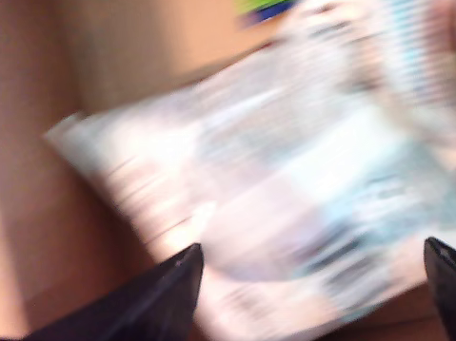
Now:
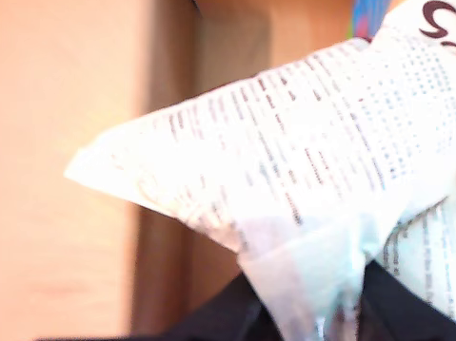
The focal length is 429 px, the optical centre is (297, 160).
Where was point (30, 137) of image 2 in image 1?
out of view
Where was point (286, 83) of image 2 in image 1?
moved
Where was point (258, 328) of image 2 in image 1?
on the gripper
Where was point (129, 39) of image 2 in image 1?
out of view
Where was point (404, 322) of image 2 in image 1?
on the gripper
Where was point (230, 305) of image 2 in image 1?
on the gripper
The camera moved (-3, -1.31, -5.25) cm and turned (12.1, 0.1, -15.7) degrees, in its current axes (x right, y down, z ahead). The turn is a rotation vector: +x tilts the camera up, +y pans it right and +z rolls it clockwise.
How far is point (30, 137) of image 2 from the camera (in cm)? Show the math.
Match in image 1: out of view, so can't triangulate
Depth by eye ≈ 17.2 cm
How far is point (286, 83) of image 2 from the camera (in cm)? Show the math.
Match in image 1: it moved, so can't triangulate
Depth by eye ≈ 11.3 cm
